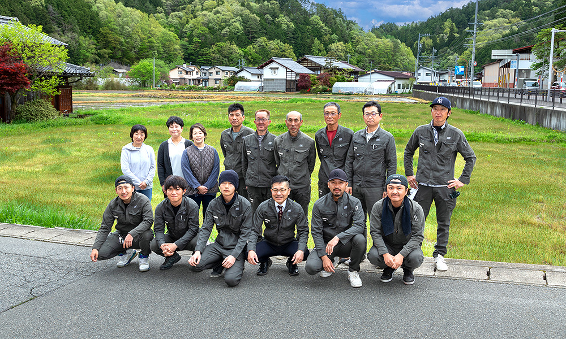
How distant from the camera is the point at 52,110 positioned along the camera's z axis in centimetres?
2438

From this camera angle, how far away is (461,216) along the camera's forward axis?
768 centimetres

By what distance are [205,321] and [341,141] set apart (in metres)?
2.95

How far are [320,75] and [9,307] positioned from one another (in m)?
72.6

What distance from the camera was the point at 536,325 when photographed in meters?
3.89

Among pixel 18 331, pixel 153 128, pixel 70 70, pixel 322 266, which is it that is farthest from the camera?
pixel 70 70

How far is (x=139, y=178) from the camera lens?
21.9 ft

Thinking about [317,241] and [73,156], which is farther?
[73,156]

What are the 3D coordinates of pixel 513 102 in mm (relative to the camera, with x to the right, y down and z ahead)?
(14707, -4277, 27797)

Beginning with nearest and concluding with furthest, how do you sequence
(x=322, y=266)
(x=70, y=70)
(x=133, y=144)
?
(x=322, y=266) < (x=133, y=144) < (x=70, y=70)

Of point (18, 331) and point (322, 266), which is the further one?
point (322, 266)

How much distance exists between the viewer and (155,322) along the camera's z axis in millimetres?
4008

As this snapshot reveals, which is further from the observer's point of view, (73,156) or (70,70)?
(70,70)

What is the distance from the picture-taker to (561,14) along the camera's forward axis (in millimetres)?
43469

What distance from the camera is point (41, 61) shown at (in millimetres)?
23469

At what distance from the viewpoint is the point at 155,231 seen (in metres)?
5.44

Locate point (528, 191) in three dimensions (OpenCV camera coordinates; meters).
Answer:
(5.22, 0.48, 9.27)

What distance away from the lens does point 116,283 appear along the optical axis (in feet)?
16.2

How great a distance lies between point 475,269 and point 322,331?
228 centimetres

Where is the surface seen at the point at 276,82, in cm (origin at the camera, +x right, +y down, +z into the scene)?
(-113, -1512, 7588)

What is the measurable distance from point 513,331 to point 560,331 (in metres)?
0.41

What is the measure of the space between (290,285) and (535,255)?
11.2 feet

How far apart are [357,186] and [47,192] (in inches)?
278
